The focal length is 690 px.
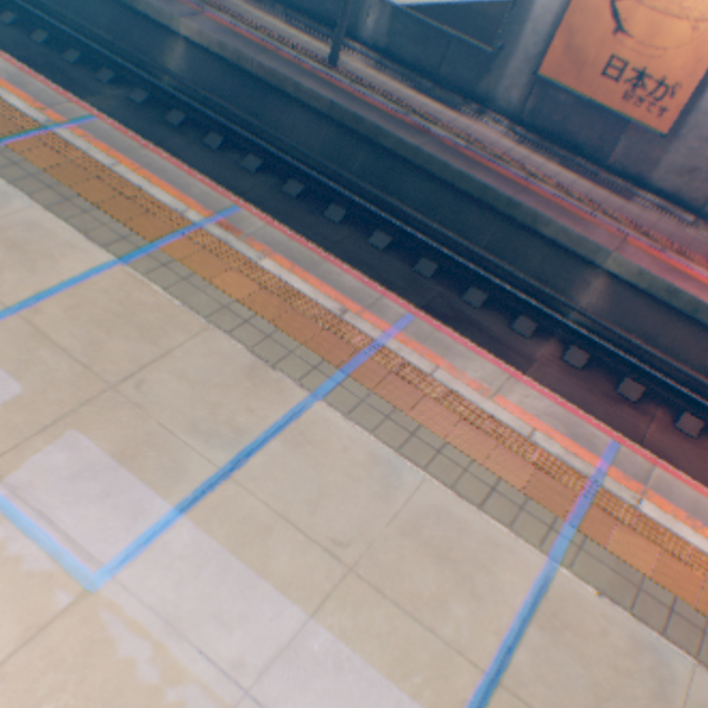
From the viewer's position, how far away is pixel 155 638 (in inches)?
200

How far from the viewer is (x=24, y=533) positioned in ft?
17.7

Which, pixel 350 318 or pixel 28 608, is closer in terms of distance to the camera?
pixel 28 608

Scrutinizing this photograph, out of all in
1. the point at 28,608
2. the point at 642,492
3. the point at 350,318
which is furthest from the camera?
the point at 350,318

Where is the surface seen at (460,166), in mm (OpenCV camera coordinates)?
(1909, -3400, 13347)

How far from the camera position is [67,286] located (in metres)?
7.80

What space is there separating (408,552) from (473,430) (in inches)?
80.6

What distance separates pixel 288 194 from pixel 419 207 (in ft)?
8.33

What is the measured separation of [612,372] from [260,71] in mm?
9087

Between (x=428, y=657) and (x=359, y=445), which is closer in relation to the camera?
(x=428, y=657)

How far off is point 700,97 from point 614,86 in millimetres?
1510

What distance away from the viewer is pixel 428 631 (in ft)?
19.2

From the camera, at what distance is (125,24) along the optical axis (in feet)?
51.8

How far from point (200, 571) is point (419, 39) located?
13.3 meters

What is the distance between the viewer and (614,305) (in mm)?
12673

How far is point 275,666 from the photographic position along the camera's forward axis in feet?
17.1

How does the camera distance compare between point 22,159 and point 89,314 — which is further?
point 22,159

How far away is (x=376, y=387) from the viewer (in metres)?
8.06

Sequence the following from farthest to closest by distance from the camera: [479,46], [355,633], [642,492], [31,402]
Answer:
[479,46] > [642,492] > [31,402] > [355,633]

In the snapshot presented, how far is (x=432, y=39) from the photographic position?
15.4m

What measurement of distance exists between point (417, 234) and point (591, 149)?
4439 mm

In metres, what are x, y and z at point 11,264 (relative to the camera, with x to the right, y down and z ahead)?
(-3.98, -1.01, 7.80)

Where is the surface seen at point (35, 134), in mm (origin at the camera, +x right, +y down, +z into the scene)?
(-4673, -3166, 10045)
